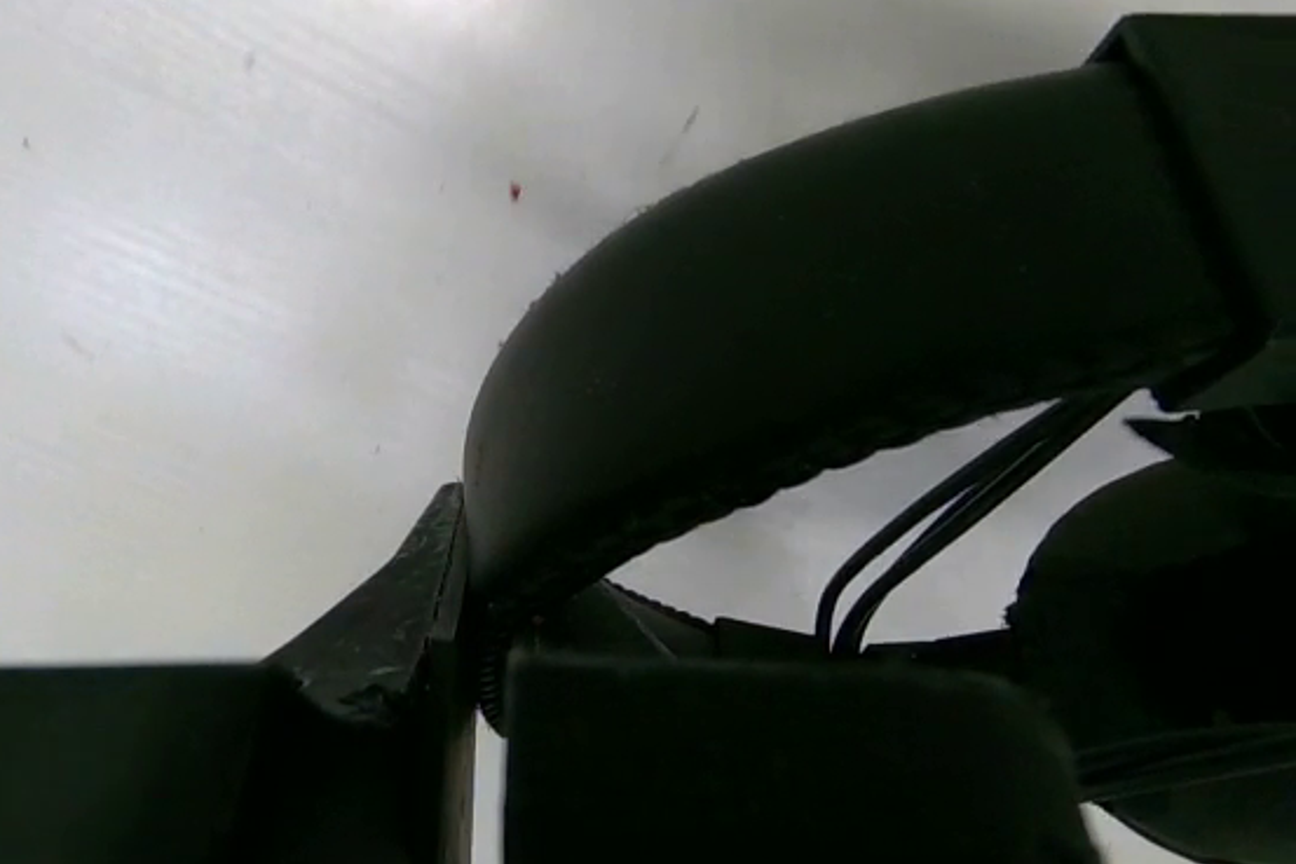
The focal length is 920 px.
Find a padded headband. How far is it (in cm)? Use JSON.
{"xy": [945, 263], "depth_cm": 6.8}
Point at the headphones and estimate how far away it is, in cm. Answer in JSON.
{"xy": [1065, 242], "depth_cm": 6.6}
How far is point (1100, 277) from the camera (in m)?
0.064
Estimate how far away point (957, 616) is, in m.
0.301
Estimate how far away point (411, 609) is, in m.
0.095
